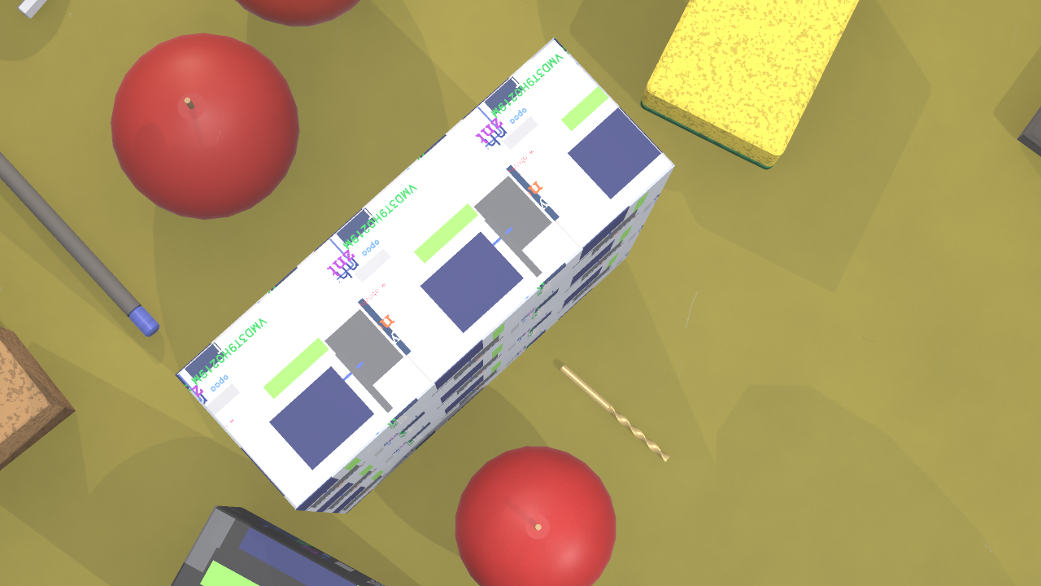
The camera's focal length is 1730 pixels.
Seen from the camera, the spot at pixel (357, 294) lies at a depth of 58.1 centimetres.
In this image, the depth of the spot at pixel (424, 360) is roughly 57.8 centimetres.
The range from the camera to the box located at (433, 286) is 58.2 centimetres.
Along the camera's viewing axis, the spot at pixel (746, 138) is 77.1 centimetres out.
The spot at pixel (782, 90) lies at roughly 77.3 centimetres from the camera.
